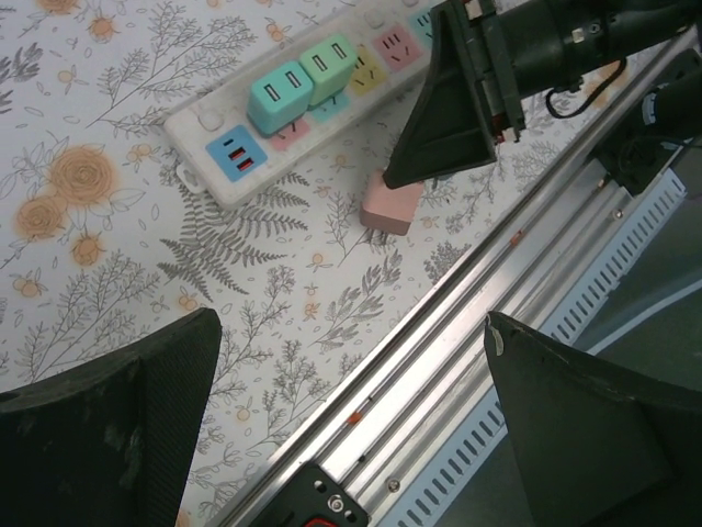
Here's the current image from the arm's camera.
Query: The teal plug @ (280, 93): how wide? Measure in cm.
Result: 3.7 cm
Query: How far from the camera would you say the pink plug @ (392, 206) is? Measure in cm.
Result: 35.1 cm
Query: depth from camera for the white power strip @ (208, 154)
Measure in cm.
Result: 31.5 cm
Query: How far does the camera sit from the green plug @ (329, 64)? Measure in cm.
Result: 29.9 cm
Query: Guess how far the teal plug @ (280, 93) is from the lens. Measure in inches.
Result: 11.2 in
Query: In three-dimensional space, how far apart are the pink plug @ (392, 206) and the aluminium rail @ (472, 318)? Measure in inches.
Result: 5.2 in
